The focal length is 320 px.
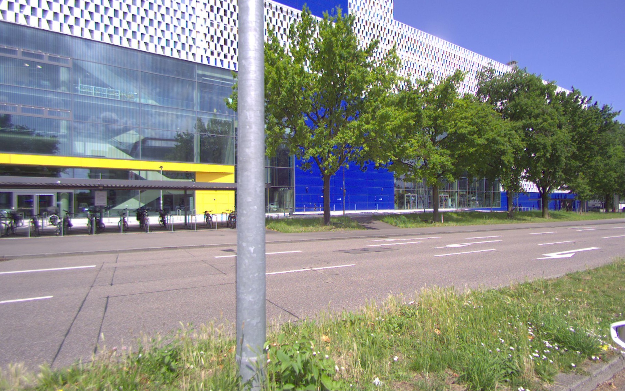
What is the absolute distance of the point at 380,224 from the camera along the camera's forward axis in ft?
76.3

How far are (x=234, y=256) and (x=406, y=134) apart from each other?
20.1 meters

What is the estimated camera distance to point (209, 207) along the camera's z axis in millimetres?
34074

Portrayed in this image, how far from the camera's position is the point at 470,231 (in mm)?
19545

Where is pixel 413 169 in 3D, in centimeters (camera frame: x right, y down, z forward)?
(770, -214, 2499)

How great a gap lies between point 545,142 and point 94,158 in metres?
40.8

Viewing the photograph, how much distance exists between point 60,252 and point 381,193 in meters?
40.4

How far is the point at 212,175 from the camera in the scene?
112ft

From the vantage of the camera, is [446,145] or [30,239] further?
[446,145]

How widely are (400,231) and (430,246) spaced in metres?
7.35

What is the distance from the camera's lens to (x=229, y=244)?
44.5 feet

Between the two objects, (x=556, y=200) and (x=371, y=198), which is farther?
(x=556, y=200)

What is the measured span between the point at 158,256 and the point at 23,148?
82.4 ft

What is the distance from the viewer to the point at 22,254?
10261mm

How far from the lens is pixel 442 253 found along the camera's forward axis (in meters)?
9.76

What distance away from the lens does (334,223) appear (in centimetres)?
2236

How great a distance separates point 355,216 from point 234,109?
27225 mm

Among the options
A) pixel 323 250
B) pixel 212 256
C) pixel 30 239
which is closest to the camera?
pixel 212 256

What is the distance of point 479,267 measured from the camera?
747cm

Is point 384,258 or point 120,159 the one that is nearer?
point 384,258

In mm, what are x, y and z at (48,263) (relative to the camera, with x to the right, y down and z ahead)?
(-7115, 1687, 8567)

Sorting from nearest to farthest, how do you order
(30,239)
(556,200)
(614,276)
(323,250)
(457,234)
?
(614,276) → (323,250) → (30,239) → (457,234) → (556,200)

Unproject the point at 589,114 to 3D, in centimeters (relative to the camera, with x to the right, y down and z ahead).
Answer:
(2754, -806, 3221)
